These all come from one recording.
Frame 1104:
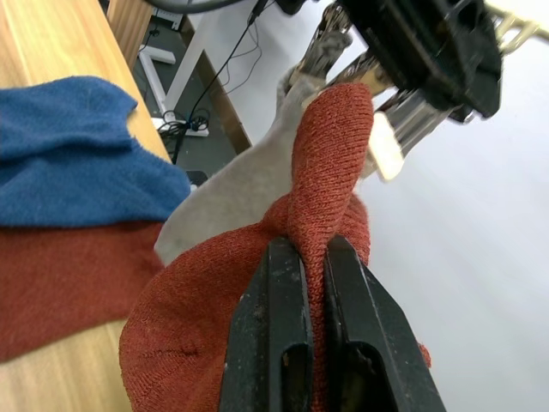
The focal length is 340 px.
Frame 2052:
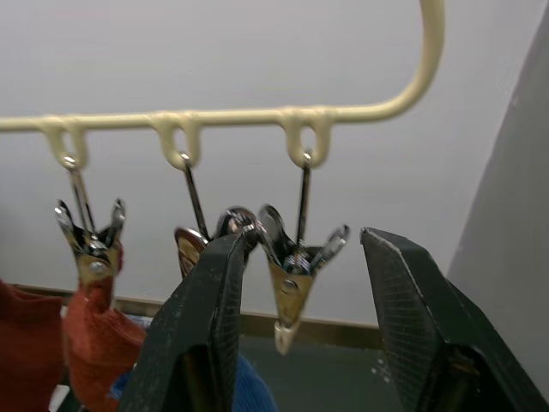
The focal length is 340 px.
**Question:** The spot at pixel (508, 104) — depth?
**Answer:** ~0.673 m

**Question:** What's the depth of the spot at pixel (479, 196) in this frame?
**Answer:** ~0.753 m

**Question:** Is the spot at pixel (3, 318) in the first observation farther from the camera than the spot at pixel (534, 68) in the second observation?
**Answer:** no

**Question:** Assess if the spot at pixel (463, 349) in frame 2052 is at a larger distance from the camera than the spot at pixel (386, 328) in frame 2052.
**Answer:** no

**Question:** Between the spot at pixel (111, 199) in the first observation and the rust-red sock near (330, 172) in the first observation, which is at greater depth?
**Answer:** the spot at pixel (111, 199) in the first observation

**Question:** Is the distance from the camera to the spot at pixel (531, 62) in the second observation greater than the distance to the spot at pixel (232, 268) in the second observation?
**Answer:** yes

